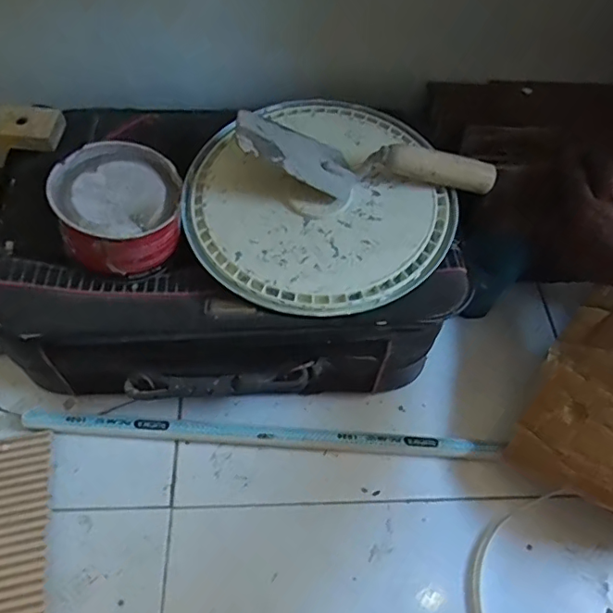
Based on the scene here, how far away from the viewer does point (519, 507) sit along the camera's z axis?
0.61 metres

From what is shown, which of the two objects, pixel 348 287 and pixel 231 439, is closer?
pixel 348 287

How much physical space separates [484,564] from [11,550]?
0.49m

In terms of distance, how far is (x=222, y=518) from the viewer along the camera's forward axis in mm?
579

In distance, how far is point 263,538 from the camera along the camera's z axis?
56.9 cm

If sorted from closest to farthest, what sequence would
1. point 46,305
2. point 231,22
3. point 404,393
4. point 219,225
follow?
point 46,305
point 219,225
point 404,393
point 231,22

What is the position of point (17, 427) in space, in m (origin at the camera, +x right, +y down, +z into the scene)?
(-0.328, 0.137, 0.609)

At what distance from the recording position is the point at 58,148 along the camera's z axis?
62.5cm

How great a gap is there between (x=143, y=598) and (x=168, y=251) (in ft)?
1.16

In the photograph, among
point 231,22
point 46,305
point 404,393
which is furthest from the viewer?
point 231,22

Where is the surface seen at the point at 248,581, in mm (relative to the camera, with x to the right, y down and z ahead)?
(-59, 281, 548)

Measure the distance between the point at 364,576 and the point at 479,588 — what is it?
0.403 ft

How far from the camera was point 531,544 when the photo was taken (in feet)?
1.93

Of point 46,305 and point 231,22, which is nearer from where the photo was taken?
point 46,305

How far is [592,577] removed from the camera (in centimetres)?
57.7

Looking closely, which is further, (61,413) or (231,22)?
(231,22)

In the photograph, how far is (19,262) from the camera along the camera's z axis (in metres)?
0.55

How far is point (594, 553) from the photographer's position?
591mm

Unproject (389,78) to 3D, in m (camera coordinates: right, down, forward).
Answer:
(0.108, -0.297, 0.699)

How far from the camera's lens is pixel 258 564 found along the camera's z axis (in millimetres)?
557

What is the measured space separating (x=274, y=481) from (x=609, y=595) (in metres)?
0.37

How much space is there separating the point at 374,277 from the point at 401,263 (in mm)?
34

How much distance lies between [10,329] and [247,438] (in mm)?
271
